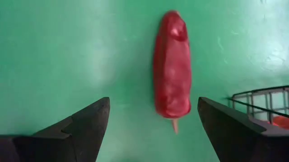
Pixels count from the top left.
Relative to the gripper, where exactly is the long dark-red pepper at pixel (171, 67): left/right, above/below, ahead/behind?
Right: 1.8cm; up: 1.4cm; forward: 5.2cm
